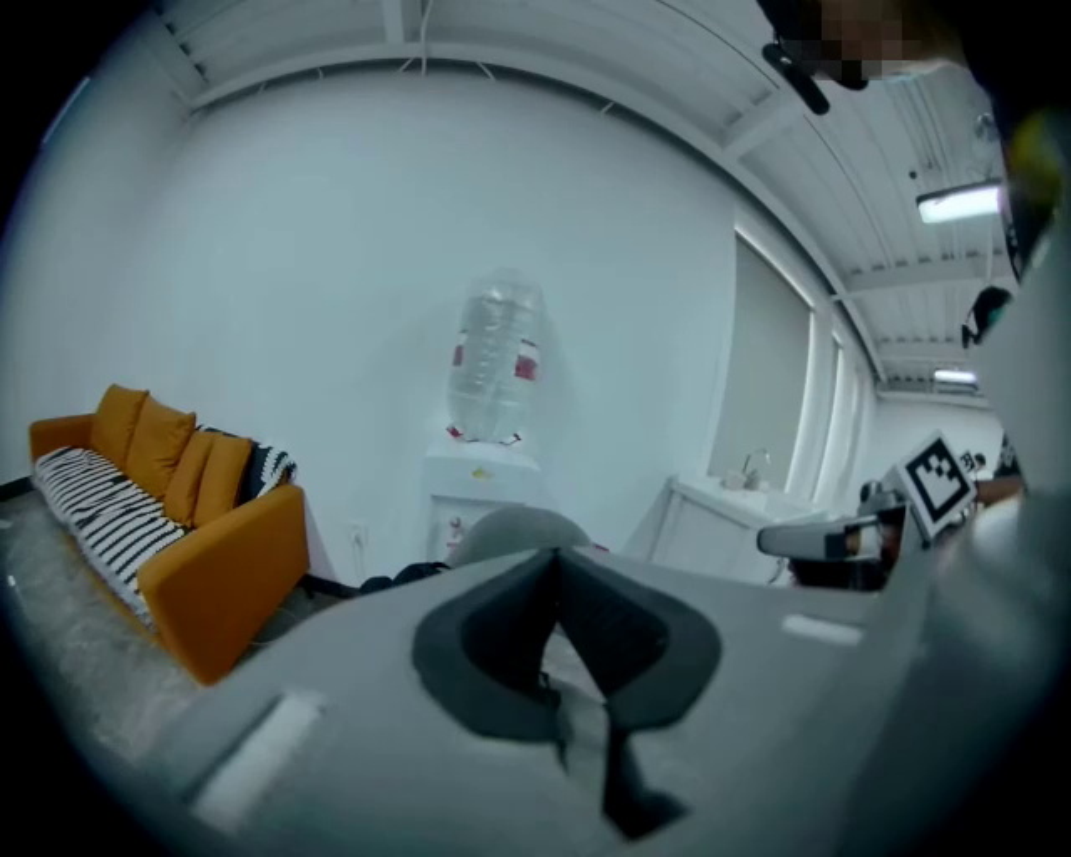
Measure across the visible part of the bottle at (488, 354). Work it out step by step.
Actual size: about 21.8 cm
Opposite edges: (456, 349), (537, 362)
Size in the image = sqrt((537 - 456)^2 + (362 - 349)^2) = 82 px
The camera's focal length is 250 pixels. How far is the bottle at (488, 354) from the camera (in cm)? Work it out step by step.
Depth = focal length * actual size / size in the image = 250 * 21.8 / 82 = 66.5 cm
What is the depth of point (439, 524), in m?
0.59
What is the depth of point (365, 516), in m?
0.78
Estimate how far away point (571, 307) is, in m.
0.90
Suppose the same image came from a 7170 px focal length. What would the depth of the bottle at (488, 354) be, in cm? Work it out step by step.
Depth = focal length * actual size / size in the image = 7170 * 21.8 / 82 = 1906.2 cm
